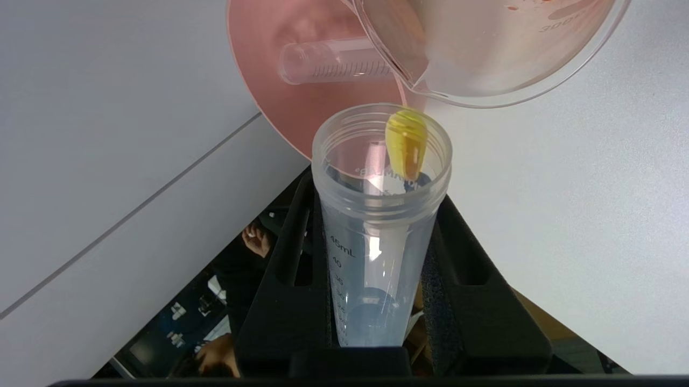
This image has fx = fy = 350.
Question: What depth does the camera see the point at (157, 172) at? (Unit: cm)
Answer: 36 cm.

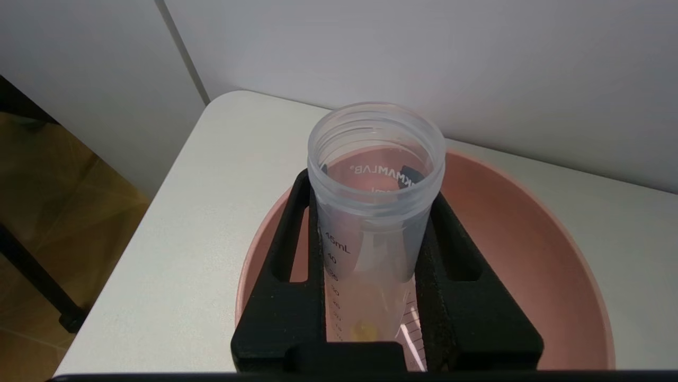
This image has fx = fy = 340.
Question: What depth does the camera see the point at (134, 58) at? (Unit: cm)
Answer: 29 cm.

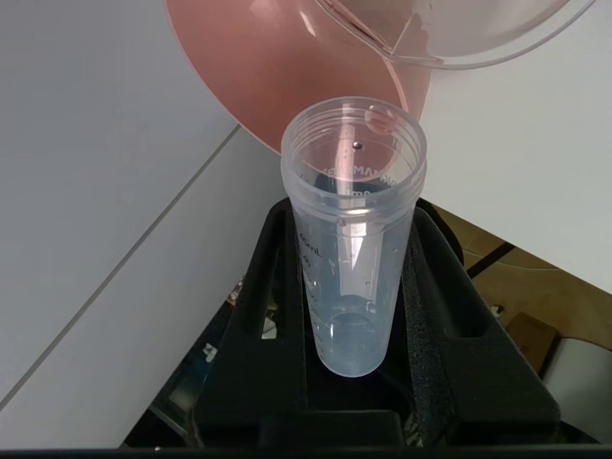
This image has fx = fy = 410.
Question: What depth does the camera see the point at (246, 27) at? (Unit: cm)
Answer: 25 cm.

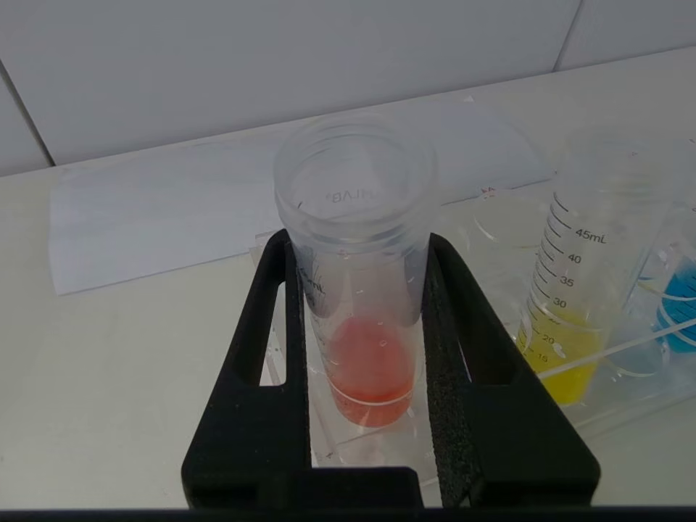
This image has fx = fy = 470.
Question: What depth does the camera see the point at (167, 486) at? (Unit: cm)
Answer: 18 cm.

